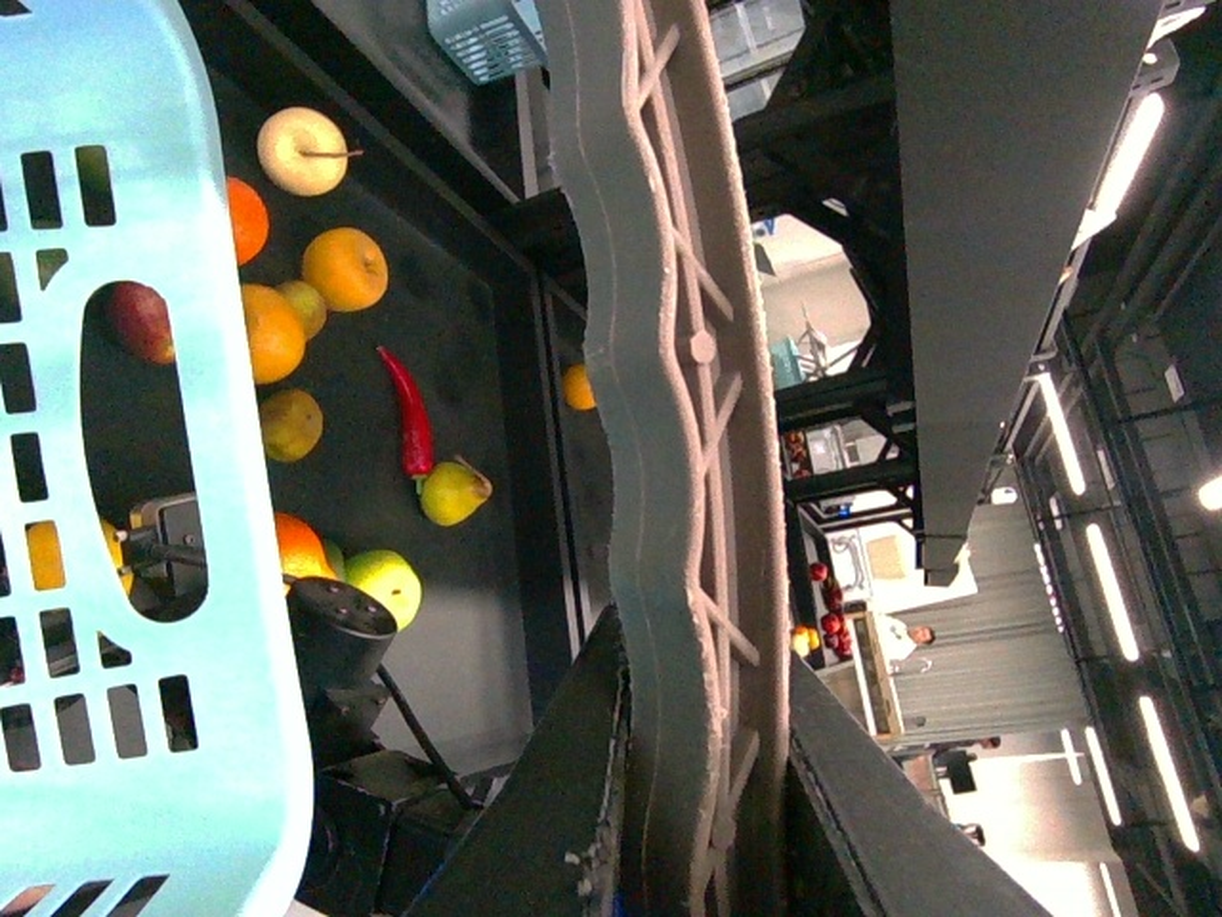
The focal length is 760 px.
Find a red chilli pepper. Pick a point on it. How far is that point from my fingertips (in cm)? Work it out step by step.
Where the fingertips would meet: pixel (677, 627), depth ≈ 10.2 cm
Red chilli pepper: pixel (417, 430), depth ≈ 84.0 cm
Ahead = object depth - fingertip depth = 84.0 - 10.2 = 73.8 cm
Right of the fingertips ≈ -22.2 cm
Down from the fingertips ≈ -6.1 cm
Distance = √(ahead² + right² + down²) = √(73.8² + (-22.2)² + (-6.1)²) = 77.3 cm
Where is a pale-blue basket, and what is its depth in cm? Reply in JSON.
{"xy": [201, 830], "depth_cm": 23.8}
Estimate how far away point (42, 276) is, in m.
0.238
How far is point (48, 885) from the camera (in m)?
0.240
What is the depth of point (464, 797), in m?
0.332
